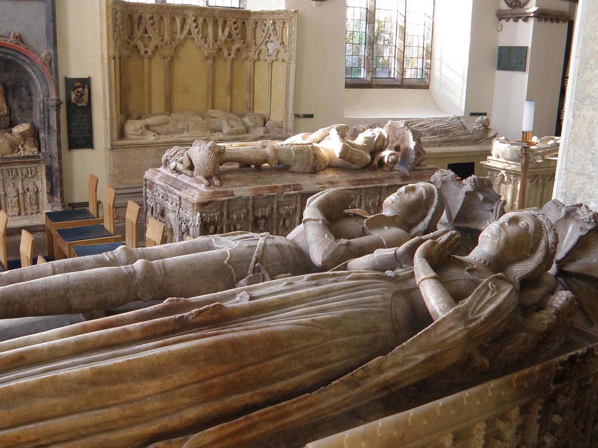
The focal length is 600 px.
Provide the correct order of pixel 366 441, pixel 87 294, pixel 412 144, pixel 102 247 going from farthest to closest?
1. pixel 412 144
2. pixel 102 247
3. pixel 87 294
4. pixel 366 441

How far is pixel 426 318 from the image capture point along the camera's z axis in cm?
235

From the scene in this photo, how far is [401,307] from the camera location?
2.29 m

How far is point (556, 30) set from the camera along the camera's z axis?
1055cm

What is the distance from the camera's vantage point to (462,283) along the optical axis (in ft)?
7.74

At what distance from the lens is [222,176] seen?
5.38 m

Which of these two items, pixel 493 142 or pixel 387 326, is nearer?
pixel 387 326

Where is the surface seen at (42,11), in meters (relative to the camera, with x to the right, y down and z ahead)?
(-2.97, -2.47, 6.88)

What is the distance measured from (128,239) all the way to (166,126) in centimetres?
353

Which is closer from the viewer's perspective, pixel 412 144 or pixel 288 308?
pixel 288 308

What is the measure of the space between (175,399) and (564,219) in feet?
6.55

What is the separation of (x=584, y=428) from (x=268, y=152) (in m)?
3.70

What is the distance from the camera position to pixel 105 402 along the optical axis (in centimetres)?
162

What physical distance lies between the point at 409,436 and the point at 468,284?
704mm

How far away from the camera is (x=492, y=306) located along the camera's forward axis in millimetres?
2197

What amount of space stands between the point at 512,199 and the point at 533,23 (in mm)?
5111

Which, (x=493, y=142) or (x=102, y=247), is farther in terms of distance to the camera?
(x=493, y=142)

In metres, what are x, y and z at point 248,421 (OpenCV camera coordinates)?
(-0.15, 0.58, 1.75)

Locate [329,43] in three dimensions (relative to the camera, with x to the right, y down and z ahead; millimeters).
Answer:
(458, -2757, 9218)

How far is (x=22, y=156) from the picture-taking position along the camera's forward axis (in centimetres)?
716

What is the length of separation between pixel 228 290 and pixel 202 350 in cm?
42

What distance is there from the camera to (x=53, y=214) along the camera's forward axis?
5.89 m

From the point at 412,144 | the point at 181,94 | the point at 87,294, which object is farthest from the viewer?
the point at 181,94
